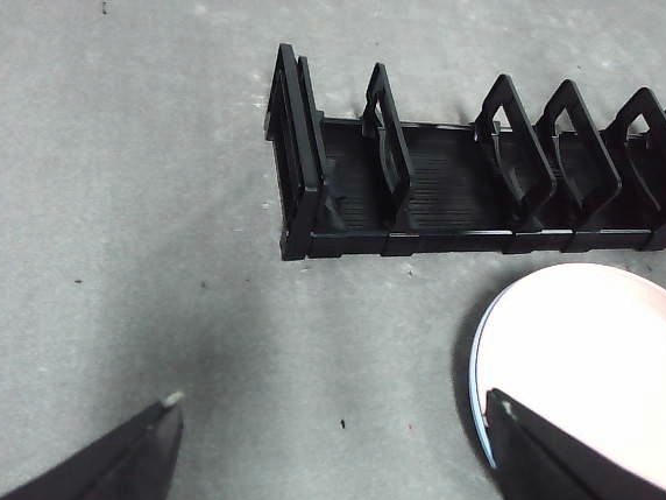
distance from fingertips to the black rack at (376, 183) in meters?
0.295
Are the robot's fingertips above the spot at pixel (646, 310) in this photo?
no
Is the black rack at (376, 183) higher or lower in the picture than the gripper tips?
higher
